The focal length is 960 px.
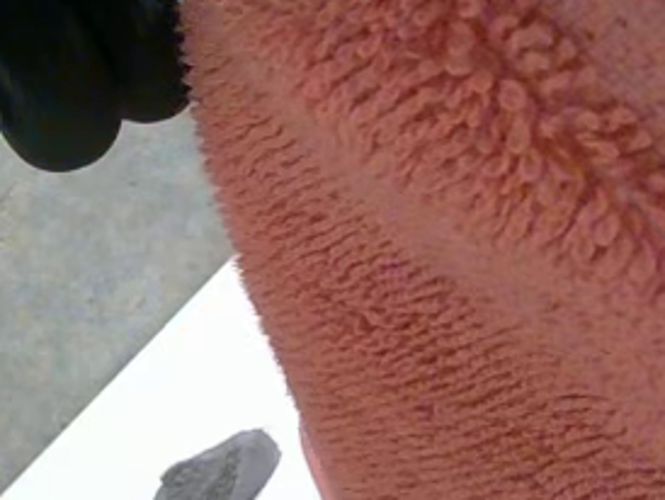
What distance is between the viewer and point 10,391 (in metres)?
0.627

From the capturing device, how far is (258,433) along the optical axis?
1.362ft

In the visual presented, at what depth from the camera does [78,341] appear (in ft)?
2.113

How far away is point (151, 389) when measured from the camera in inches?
23.55

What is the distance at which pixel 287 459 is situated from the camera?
0.421 m
